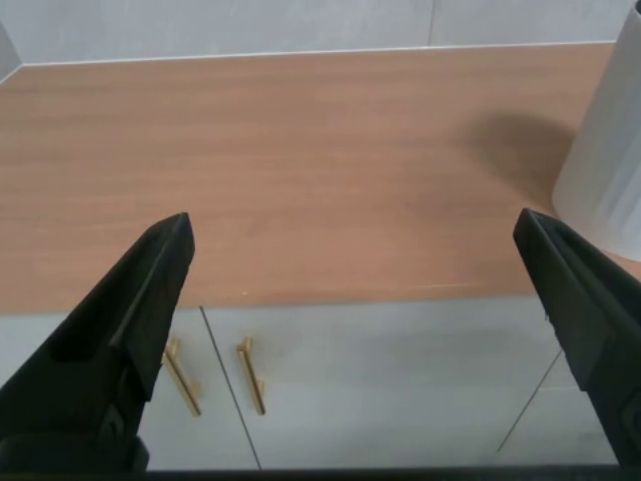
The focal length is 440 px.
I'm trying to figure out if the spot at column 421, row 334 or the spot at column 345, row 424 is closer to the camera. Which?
The spot at column 421, row 334.

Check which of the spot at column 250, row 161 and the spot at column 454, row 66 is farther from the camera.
The spot at column 454, row 66.

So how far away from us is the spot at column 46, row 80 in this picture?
78.1 cm.

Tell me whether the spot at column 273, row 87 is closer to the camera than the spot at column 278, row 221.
No.

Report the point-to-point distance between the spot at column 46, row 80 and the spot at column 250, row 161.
49.4 cm.

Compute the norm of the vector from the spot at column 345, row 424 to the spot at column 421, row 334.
26.8 cm.

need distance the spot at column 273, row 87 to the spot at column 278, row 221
35.2 cm.

